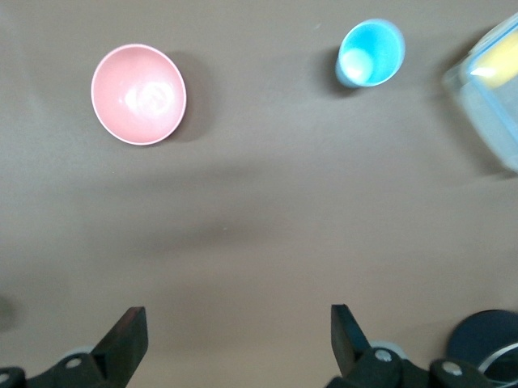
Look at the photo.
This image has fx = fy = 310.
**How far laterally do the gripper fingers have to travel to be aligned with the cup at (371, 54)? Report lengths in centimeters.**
right: 17.3 centimeters

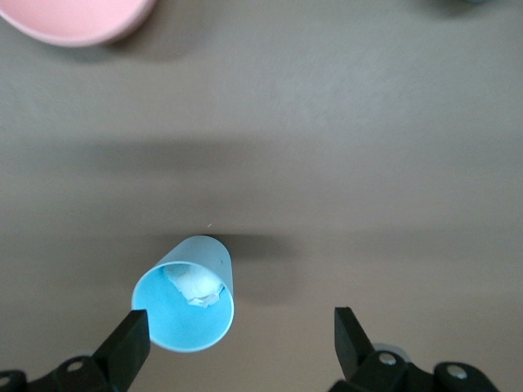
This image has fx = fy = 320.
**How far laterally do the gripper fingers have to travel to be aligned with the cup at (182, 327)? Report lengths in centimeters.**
left: 5.7 centimeters

